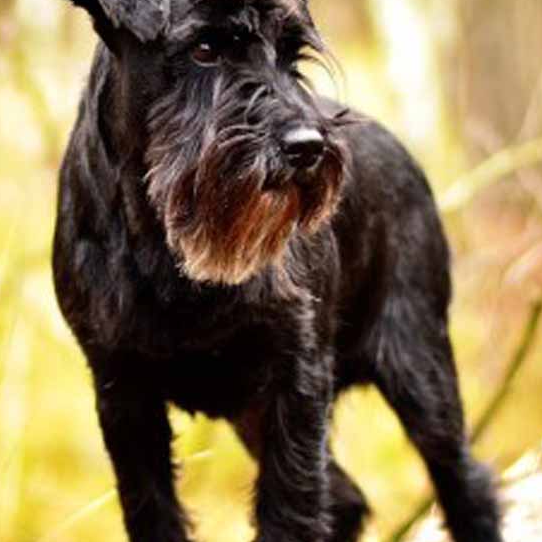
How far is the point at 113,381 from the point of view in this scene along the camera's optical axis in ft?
9.65

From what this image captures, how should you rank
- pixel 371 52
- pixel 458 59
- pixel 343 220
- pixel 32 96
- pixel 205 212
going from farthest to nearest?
1. pixel 371 52
2. pixel 458 59
3. pixel 32 96
4. pixel 343 220
5. pixel 205 212

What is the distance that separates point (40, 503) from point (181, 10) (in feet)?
11.5

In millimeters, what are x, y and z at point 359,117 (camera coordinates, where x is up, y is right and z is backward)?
(326, 188, -3137)

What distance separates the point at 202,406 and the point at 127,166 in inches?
20.6

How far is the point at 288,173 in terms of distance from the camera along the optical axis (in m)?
2.76

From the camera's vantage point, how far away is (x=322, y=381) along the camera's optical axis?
3028mm

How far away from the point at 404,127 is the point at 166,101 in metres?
6.10

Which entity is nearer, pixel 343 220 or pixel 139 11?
pixel 139 11

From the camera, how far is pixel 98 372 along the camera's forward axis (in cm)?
294

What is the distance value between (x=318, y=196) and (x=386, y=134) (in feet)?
2.71

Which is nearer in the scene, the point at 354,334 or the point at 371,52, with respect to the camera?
the point at 354,334

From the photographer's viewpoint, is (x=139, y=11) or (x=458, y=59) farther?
(x=458, y=59)

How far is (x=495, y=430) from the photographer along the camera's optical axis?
20.0 feet

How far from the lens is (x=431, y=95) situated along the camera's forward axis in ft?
30.1

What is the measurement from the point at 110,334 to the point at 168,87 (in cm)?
49

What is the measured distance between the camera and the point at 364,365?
138 inches

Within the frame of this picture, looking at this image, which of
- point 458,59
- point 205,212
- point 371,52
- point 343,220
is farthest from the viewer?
point 371,52

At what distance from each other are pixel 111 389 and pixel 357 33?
21.7m

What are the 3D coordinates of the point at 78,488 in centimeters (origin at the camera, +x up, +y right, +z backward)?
(-88, -78, -614)

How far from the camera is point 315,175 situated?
9.12ft

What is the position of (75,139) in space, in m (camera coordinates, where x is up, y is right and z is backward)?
(0.27, -0.40, -3.04)

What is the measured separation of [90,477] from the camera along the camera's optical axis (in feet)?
20.6
